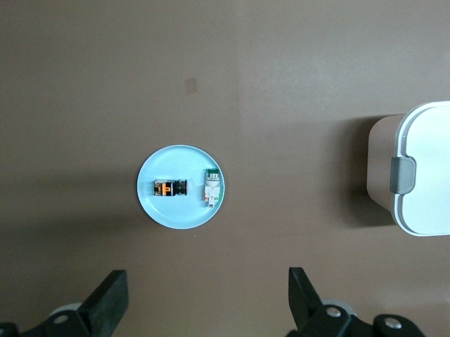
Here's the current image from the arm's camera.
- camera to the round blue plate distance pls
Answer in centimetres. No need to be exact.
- Approx. 58 centimeters
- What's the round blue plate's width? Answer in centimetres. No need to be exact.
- Approx. 19 centimeters
